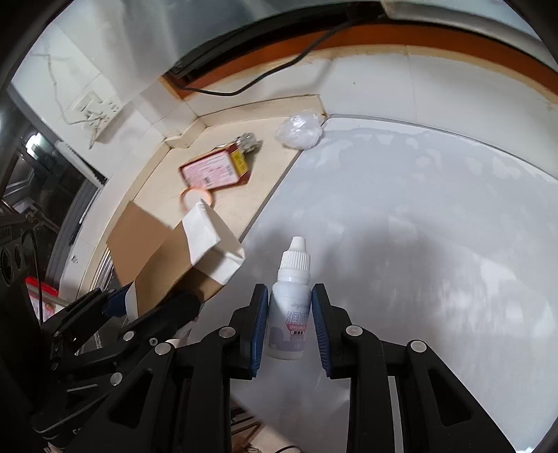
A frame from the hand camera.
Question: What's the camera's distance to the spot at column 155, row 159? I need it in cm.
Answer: 59.6 centimetres

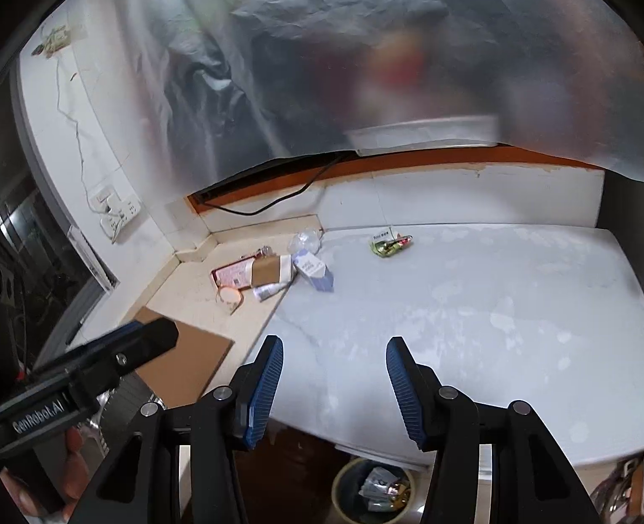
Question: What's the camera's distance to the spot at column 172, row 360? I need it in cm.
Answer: 44.5 centimetres

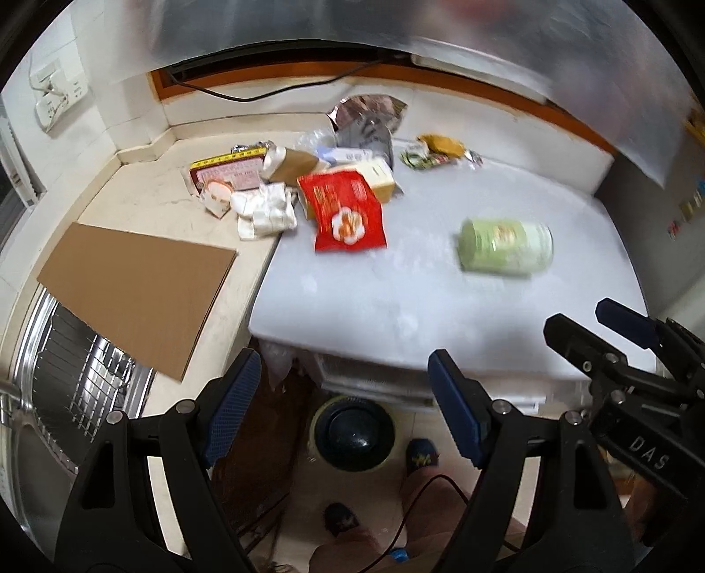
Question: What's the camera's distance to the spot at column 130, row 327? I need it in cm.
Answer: 25.6 centimetres

